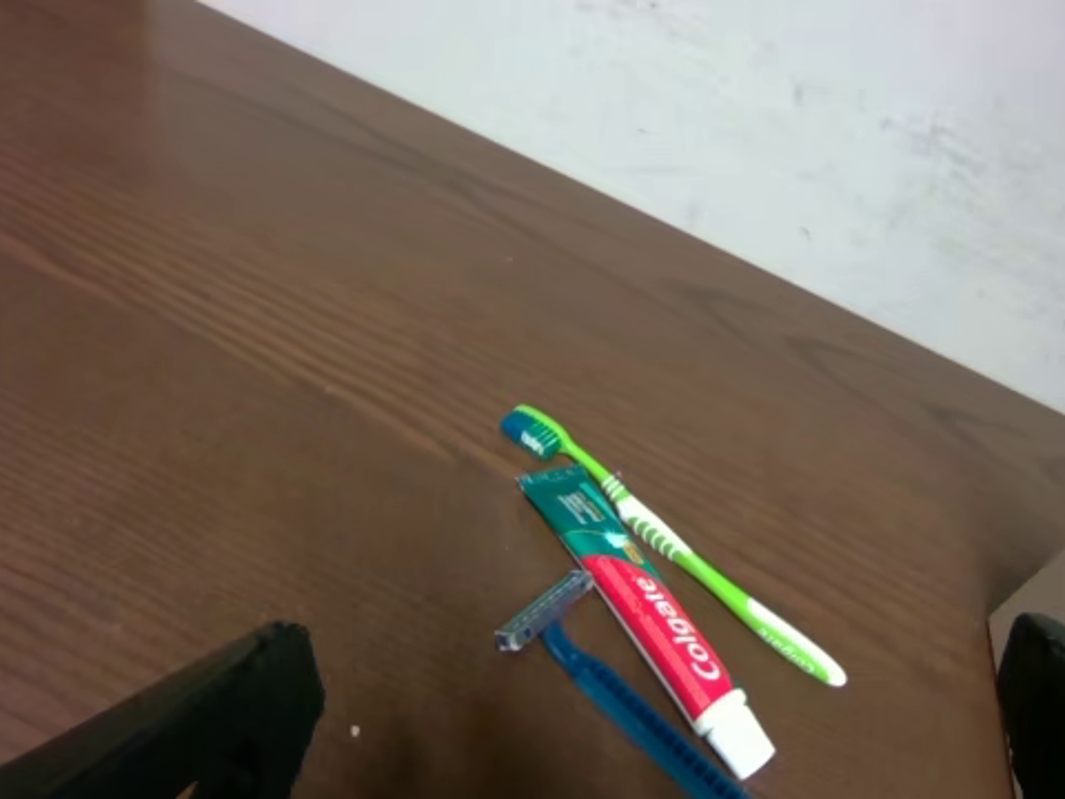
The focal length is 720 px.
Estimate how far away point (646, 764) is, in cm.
24.1
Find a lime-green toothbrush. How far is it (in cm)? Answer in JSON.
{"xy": [531, 425], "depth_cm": 33.6}
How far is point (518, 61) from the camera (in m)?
0.56
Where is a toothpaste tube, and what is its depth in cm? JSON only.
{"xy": [560, 489], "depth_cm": 30.8}
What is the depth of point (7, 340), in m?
0.28
